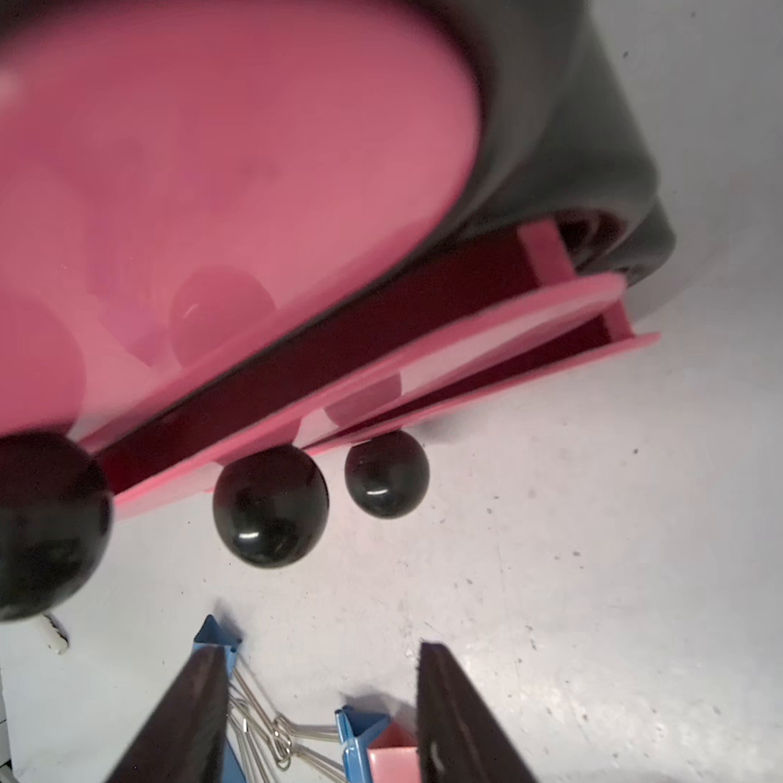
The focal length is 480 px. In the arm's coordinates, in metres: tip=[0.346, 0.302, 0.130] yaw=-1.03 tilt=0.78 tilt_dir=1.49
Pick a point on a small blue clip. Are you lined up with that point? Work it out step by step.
Small blue clip: at (360, 726)
Spot straight below the gripper: (506, 533)
Gap right in the picture ≈ -0.064 m
Gap up in the picture ≈ -0.097 m
Picture right, in the arm's axes = (cos(yaw), sin(yaw)) = (cos(-1.03), sin(-1.03)) = (0.515, -0.857)
Picture up, in the arm's axes = (-sin(yaw), cos(yaw)) = (0.857, 0.515)
Move = gap right × picture right + gap up × picture up = -0.064 × (0.515, -0.857) + (-0.097) × (0.857, 0.515) = (-0.116, 0.005) m
Target = tip + move = (0.346, 0.302) + (-0.116, 0.005) = (0.230, 0.307) m
Distance to move = √((-0.116)² + 0.005²) = 0.116 m
Lined up (within 0.02 m)? 0.116 ≥ 0.02, so no
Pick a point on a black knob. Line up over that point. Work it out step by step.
Black knob: at (269, 490)
Spot straight below the gripper: (506, 533)
Gap right in the picture ≈ -0.033 m
Gap up in the picture ≈ 0.025 m
Picture right, in the arm's axes = (cos(yaw), sin(yaw)) = (cos(-1.03), sin(-1.03)) = (0.515, -0.857)
Picture up, in the arm's axes = (-sin(yaw), cos(yaw)) = (0.857, 0.515)
Move = gap right × picture right + gap up × picture up = -0.033 × (0.515, -0.857) + 0.025 × (0.857, 0.515) = (0.004, 0.041) m
Target = tip + move = (0.346, 0.302) + (0.004, 0.041) = (0.350, 0.343) m
Distance to move = √(0.004² + 0.041²) = 0.041 m
Lined up before the move (within 0.02 m)? 0.041 ≥ 0.02, so no
